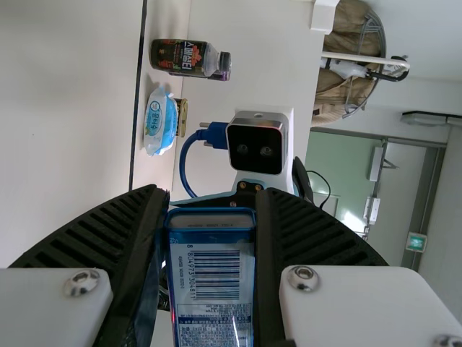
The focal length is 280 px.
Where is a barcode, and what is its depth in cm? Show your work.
Position in the image: (217, 267)
Endpoints: (194, 275), (239, 274)
Size in pixels = sqrt((239 - 194)**2 + (275 - 274)**2) = 45 px
True size ~ 1.7 cm
Depth = focal length * true size / size in pixels = 280 * 1.7 / 45 = 10.6 cm
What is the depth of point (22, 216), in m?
0.314
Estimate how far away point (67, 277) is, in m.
0.066
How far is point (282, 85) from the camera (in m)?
0.810
